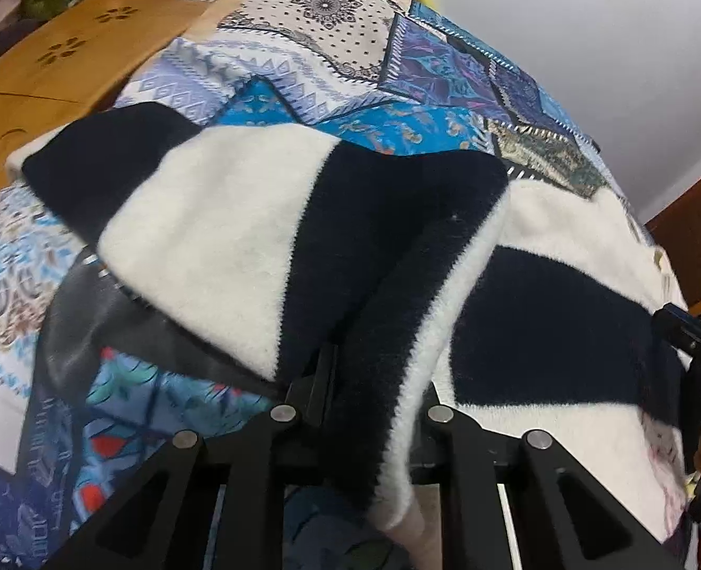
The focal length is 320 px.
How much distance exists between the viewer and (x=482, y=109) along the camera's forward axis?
14.45 inches

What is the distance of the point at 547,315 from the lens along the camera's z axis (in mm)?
146

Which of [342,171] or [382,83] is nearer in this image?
[342,171]

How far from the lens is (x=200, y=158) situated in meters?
0.157

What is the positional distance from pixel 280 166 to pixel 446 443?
14.2cm

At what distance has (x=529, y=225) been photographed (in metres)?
0.178

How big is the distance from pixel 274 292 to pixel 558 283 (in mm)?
153

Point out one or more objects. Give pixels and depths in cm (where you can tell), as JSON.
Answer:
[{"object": "fluffy sweater", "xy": [234, 227], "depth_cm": 13.6}, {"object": "wooden board", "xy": [44, 85]}, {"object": "patchwork bedspread", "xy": [308, 48], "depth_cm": 31.0}]

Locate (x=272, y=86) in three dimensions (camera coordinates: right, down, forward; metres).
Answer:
(-0.075, -0.185, 0.256)

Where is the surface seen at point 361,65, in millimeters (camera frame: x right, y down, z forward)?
(12, -288, 356)

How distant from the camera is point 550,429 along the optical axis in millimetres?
114

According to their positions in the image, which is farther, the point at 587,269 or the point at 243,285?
the point at 587,269

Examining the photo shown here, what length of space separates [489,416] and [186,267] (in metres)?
0.140

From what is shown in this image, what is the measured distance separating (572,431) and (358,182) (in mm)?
161

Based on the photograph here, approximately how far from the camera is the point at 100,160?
5.30 inches

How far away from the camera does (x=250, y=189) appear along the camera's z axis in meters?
0.146

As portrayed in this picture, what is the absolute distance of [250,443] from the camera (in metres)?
0.069

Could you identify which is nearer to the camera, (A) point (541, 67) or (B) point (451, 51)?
(B) point (451, 51)
